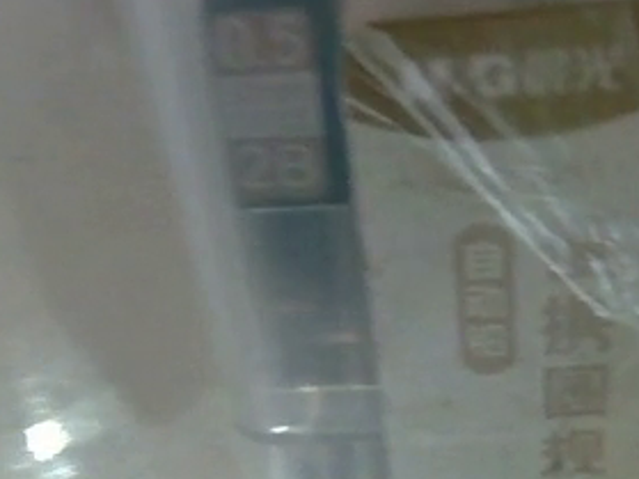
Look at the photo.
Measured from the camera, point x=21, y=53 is 83 millimeters away.
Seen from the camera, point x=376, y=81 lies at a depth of 66 millimeters.
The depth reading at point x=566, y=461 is 78 millimeters.
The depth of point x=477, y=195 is 68 millimeters.
